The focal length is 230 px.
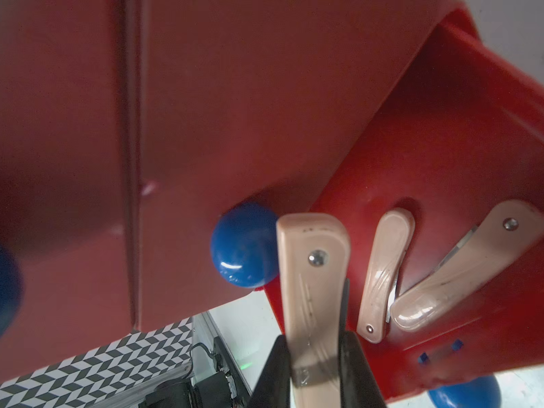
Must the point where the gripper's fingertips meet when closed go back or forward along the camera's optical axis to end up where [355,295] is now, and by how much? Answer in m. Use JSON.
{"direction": "forward", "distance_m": 0.088}

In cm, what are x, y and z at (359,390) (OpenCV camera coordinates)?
(2.4, 4.7, 5.8)

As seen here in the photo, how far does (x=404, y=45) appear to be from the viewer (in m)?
0.07

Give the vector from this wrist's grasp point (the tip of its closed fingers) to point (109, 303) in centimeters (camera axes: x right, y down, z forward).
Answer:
(-8.0, -1.5, 0.7)

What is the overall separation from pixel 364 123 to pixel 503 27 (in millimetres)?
98

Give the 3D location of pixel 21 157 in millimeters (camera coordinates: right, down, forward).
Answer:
(-49, -9, 50)

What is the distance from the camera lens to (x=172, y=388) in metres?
0.39

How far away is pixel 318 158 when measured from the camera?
8.7 cm

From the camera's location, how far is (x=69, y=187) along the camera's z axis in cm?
5.8

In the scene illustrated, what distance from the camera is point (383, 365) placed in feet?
0.49

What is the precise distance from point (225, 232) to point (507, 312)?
144mm

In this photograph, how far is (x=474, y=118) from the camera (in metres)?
0.11

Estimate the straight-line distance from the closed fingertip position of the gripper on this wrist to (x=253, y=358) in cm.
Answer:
30.8

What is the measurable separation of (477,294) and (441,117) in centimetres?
9.3

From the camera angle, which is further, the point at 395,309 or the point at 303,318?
the point at 395,309

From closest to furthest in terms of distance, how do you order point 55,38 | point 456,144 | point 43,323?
point 55,38 < point 43,323 < point 456,144

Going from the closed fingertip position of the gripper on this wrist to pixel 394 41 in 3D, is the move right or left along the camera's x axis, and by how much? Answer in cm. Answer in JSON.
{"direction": "right", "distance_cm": 2.1}

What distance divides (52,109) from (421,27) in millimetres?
90

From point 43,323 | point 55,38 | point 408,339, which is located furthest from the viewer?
point 408,339

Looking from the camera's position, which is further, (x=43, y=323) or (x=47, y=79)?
(x=43, y=323)

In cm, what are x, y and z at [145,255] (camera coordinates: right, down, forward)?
(-4.5, 1.7, 8.6)

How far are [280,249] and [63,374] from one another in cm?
77.0

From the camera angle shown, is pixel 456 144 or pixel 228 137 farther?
pixel 456 144

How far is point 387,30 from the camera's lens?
0.196 ft

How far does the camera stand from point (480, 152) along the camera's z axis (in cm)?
10.8

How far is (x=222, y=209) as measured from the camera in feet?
0.28

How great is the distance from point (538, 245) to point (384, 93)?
101mm
